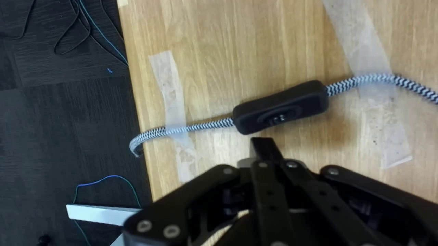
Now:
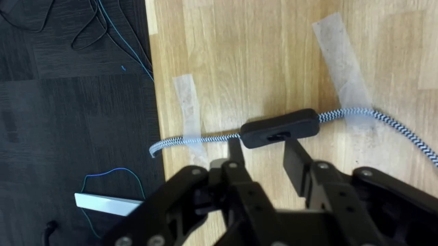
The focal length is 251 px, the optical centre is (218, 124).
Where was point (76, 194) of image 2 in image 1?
[67, 206]
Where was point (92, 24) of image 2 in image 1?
[75, 26]
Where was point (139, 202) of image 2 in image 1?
[135, 210]
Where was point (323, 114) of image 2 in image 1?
[332, 85]
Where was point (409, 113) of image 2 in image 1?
[436, 77]
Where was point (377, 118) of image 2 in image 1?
[399, 85]
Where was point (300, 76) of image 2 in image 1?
[301, 42]
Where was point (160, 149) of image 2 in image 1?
[141, 144]
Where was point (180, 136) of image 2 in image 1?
[163, 126]
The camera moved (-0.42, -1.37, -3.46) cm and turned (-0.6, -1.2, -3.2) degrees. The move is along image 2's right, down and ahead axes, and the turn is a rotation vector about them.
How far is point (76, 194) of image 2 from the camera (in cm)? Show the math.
In image 1: (67, 206)
Lens distortion: small
Without the rotation = (67, 206) rotated by (0.6, 1.2, 3.2) degrees = (70, 194)
Shift in x = 70 - 76 = -6 px, too small to triangulate
Depth ≈ 133.9 cm
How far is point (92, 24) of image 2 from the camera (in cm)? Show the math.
In image 1: (75, 26)
Lens distortion: small
Without the rotation = (75, 26) rotated by (0.6, 1.2, 3.2) degrees = (87, 16)
Shift in y = 16 - 24 = -8 px, too small to triangulate
Depth ≈ 105.3 cm
